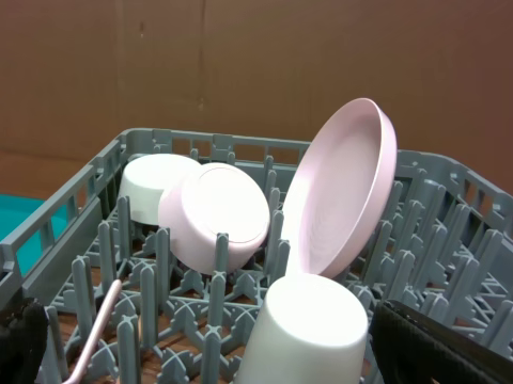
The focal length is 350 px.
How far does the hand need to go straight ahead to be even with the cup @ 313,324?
6.5 centimetres forward.
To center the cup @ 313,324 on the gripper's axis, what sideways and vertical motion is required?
Shift 5.5 centimetres right and 6.9 centimetres down.
